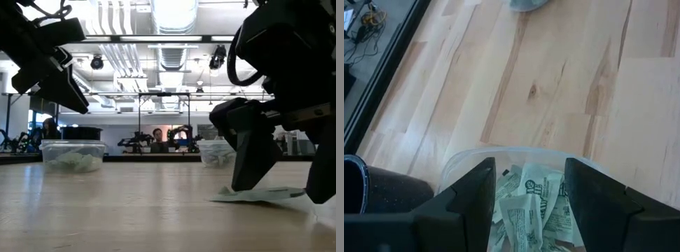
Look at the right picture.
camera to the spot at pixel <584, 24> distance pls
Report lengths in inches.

About 10.1 in.

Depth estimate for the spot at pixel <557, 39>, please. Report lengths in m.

About 0.265 m.

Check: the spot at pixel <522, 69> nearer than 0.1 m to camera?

No.

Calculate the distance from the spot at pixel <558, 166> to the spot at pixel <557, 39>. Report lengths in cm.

About 15.0 cm.

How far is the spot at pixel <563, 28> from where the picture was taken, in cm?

About 26.7 cm.

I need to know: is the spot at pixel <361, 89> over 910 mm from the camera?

Yes.

